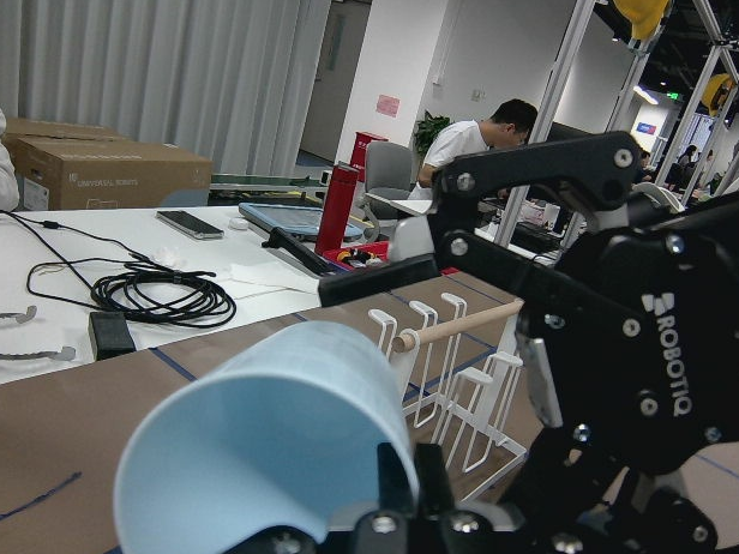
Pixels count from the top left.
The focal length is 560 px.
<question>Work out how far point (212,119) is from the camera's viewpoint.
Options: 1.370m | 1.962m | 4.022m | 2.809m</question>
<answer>4.022m</answer>
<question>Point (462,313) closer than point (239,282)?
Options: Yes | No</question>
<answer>Yes</answer>
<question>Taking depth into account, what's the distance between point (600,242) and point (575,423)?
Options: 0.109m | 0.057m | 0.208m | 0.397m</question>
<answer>0.057m</answer>
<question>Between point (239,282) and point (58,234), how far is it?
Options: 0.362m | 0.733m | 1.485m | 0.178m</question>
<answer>0.362m</answer>
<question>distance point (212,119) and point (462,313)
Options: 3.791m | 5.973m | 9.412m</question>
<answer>3.791m</answer>
